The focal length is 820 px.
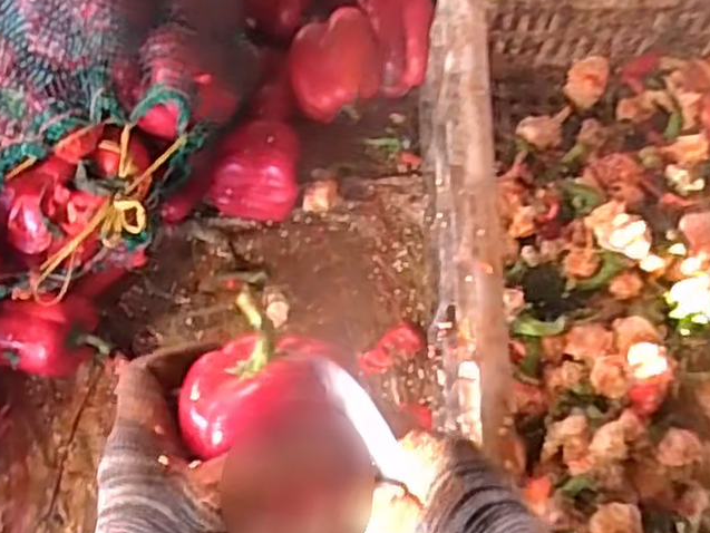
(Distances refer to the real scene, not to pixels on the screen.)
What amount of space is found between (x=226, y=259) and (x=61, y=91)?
0.800ft

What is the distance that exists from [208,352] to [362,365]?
14.71 inches

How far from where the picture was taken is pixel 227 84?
0.715 m

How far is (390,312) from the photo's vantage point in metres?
0.795

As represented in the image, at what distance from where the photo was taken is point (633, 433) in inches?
24.85

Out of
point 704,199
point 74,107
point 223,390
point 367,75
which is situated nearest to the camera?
point 223,390

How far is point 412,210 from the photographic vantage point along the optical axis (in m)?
0.827

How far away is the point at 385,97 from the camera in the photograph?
2.820 feet

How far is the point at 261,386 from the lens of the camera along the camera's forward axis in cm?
36.3

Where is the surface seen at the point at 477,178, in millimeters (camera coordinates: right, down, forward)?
(74, -53, 501)

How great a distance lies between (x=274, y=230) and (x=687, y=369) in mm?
401

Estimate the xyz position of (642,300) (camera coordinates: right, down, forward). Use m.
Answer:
(0.243, 0.029, 0.709)

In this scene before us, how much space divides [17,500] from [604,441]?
516 millimetres

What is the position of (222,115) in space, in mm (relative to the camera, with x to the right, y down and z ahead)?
(-117, -133, 723)

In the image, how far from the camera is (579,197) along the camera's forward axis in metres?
0.742

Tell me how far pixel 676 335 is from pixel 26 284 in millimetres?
534

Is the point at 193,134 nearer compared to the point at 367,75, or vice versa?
the point at 193,134

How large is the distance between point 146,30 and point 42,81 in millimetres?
94

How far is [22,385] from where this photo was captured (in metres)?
0.766

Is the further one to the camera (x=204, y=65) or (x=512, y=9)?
(x=512, y=9)

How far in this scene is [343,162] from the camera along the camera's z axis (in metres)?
0.850

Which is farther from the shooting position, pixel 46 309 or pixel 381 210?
pixel 381 210

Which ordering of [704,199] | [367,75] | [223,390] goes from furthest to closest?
[367,75] > [704,199] > [223,390]
